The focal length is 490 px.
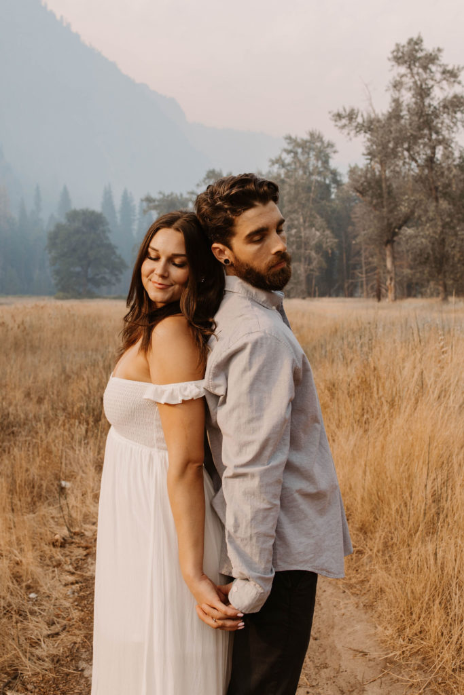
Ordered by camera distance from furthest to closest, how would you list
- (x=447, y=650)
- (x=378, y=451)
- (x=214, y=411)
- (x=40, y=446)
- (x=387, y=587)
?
(x=40, y=446), (x=378, y=451), (x=387, y=587), (x=447, y=650), (x=214, y=411)

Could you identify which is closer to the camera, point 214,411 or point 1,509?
point 214,411

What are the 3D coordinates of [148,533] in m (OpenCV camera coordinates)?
(-0.22, 0.50, 1.31)

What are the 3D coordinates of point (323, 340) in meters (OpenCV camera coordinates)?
(1.59, -0.12, 8.47)

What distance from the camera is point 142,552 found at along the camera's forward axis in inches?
51.7

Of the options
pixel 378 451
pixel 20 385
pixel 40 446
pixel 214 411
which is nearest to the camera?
pixel 214 411

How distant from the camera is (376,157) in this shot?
2389cm

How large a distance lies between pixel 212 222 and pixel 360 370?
3704 millimetres

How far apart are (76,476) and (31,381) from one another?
2472 mm

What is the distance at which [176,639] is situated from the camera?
124cm

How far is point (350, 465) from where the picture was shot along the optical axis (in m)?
3.50

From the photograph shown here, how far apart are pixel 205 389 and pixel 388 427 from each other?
2767 millimetres

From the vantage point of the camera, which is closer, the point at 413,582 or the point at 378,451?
the point at 413,582

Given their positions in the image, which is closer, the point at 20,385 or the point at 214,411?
the point at 214,411

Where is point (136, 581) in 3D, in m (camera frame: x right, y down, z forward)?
(-0.26, 0.63, 1.31)

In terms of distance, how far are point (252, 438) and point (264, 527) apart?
20cm

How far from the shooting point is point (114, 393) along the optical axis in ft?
4.45

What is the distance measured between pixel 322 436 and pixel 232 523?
365 millimetres

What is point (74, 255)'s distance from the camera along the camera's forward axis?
196 ft

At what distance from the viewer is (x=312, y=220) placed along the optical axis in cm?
4078

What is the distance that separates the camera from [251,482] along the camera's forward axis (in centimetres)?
108

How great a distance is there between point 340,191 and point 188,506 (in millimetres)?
51670

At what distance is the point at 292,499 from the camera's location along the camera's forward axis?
1.20m
